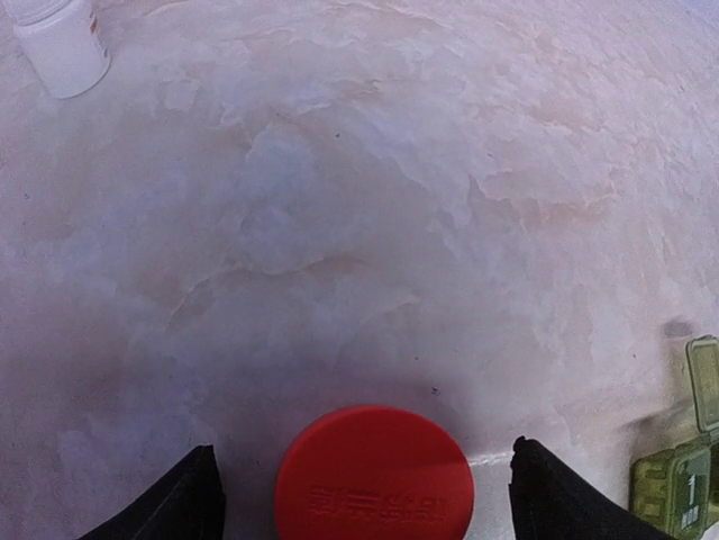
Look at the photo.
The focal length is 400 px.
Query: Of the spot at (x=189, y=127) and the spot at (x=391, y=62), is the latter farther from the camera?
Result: Yes
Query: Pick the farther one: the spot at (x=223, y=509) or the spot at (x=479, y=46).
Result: The spot at (x=479, y=46)
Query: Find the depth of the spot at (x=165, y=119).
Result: Roughly 128mm
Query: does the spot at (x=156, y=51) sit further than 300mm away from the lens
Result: No
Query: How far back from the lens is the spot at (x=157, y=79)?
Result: Roughly 133mm
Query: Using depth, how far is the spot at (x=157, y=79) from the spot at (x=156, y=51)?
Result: Roughly 19mm
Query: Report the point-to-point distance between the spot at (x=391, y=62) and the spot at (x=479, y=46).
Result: Roughly 54mm
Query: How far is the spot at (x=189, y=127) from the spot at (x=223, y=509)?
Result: Roughly 126mm
